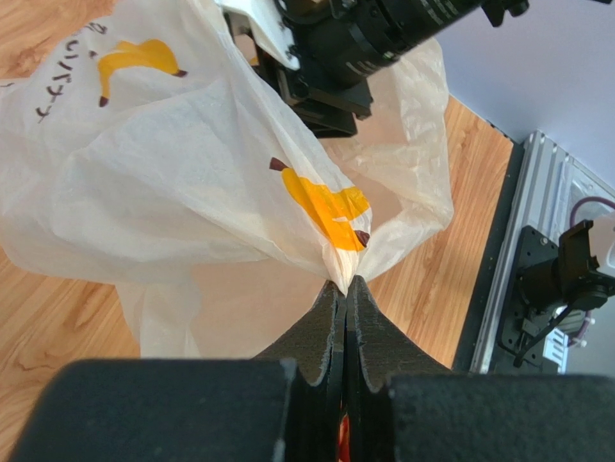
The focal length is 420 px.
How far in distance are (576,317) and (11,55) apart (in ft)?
2.443

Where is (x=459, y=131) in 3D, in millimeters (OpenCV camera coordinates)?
(235, -153, 624)

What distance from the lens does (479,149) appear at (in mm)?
628

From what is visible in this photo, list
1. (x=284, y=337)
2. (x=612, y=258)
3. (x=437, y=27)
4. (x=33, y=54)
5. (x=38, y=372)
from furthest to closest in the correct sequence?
(x=33, y=54) → (x=612, y=258) → (x=38, y=372) → (x=437, y=27) → (x=284, y=337)

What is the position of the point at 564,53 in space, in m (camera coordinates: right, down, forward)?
(0.376, -0.260, 0.571)

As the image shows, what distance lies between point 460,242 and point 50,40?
1.724ft

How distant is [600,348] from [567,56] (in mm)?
430

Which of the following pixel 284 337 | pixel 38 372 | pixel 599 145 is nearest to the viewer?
pixel 284 337

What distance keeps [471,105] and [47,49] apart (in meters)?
0.607

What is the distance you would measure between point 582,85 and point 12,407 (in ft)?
2.572

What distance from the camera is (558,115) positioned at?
656 mm

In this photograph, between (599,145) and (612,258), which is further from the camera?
(599,145)

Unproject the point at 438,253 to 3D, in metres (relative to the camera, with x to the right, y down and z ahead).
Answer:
(0.171, 0.029, 0.526)

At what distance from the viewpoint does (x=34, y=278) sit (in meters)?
0.371

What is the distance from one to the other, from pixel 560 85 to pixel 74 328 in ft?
2.330

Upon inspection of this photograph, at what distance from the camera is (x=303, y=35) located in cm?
26.1

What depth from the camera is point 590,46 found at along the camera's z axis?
550 millimetres

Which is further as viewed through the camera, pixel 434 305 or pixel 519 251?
pixel 519 251

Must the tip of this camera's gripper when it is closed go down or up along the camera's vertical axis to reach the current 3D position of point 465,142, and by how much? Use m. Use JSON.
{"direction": "up", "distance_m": 0.157}

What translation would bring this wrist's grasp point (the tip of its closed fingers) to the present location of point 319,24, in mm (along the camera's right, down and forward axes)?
(-7, -146, 106)

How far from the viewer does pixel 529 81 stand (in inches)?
24.78

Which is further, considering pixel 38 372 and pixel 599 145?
pixel 599 145

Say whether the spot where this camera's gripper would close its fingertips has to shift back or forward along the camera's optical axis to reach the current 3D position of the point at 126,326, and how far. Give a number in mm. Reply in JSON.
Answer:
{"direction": "forward", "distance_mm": 233}

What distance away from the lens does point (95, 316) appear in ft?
1.231

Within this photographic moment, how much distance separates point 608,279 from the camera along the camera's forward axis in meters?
0.413

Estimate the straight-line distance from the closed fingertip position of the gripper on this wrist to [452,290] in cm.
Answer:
40.7

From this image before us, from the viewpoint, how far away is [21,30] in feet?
1.471
